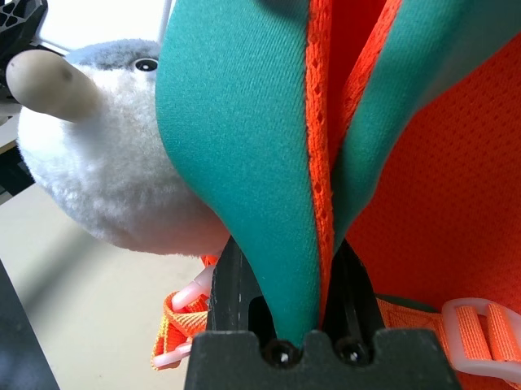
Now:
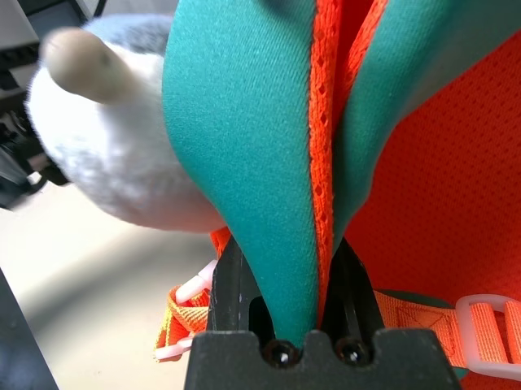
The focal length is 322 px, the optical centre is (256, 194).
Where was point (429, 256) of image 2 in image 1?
[417, 261]
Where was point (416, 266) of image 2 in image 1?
[405, 271]
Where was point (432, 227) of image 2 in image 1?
[420, 233]
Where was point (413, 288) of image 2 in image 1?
[403, 292]
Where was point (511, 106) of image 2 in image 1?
moved
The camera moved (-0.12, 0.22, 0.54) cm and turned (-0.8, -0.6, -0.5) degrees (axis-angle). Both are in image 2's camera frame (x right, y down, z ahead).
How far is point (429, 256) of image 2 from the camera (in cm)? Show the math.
Same point in image 1: (417, 261)
Lens distortion: small
With the camera's turn undone = (417, 261) rotated by (0.8, 0.6, 0.5) degrees = (420, 258)
Shift in x = 420 - 429 = -9 px, too small to triangulate
Depth ≈ 15.2 cm
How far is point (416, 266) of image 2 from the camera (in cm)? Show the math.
Same point in image 1: (405, 271)
Lens distortion: small
With the camera's turn undone = (405, 271) rotated by (0.8, 0.6, 0.5) degrees = (408, 268)
Shift in x = 408 - 416 = -8 px, too small to triangulate
Depth ≈ 15.6 cm
